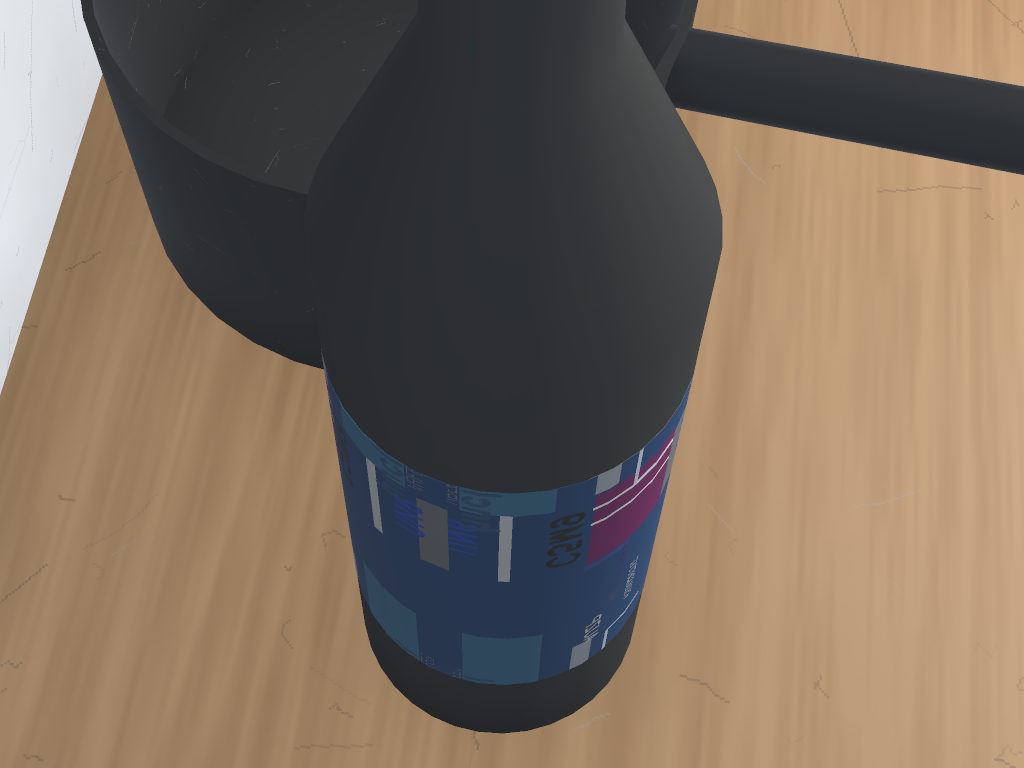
Prompt: Can you tell me whether the point at (374, 335) or the point at (727, 643) is closer to the camera? Answer in JSON.
Response: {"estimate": "point at (374, 335)"}

Prompt: distance camera the point at (538, 571)
(Unit: inches) Answer in JSON.
Response: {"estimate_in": 14}

Prompt: How far away does the point at (110, 444) sit from the point where this was shot? (Unit: inches) Answer in JSON.
Response: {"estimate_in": 19}

